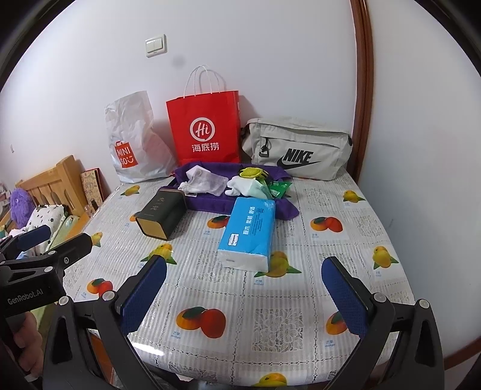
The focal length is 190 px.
If a robot cleared objects in order of distance from the camera, nearest first, would the blue tissue pack be cleared before the green packet @ (278, 188)? Yes.
In a depth map coloured red for near and blue for far, would the blue tissue pack be redder than the green packet @ (278, 188)? Yes.
With a dark bar growing down from the image's top, would the green packet @ (278, 188) stay uncovered longer than the blue tissue pack? No.
